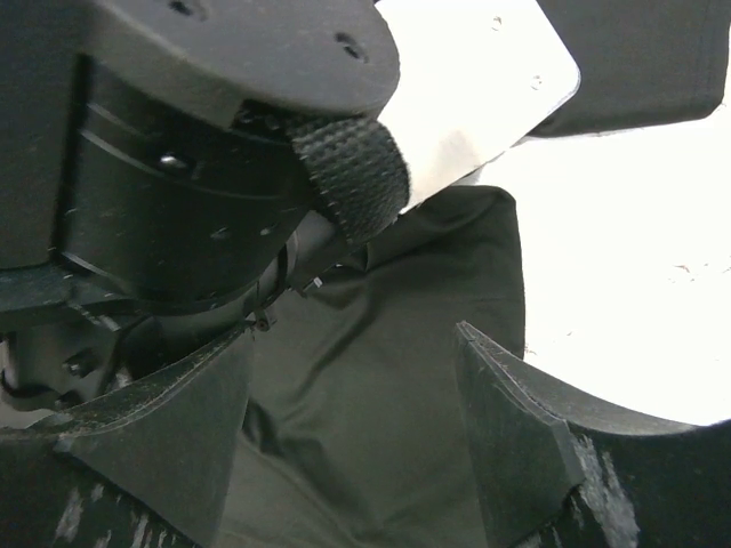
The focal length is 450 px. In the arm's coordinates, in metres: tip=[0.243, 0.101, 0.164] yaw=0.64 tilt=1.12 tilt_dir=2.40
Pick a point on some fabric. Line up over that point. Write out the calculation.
Fabric: at (354, 459)
Going straight down, the gripper lands at: (350, 335)
Gap right in the picture ≈ -0.059 m
Gap up in the picture ≈ -0.067 m
Picture right, in the arm's axes = (cos(yaw), sin(yaw)) = (cos(0.64), sin(0.64)) = (0.802, 0.597)
Picture up, in the arm's axes = (-sin(yaw), cos(yaw)) = (-0.597, 0.802)
Move = gap right * picture right + gap up * picture up = -0.059 * (0.802, 0.597) + (-0.067) * (-0.597, 0.802) = (-0.007, -0.089) m
Goal = tip + move = (0.243, 0.101) + (-0.007, -0.089) = (0.236, 0.012) m
Distance to move = sqrt((-0.007)^2 + (-0.089)^2) = 0.089 m
Lined up before moving (within 0.02 m)? 0.089 >= 0.02, so no
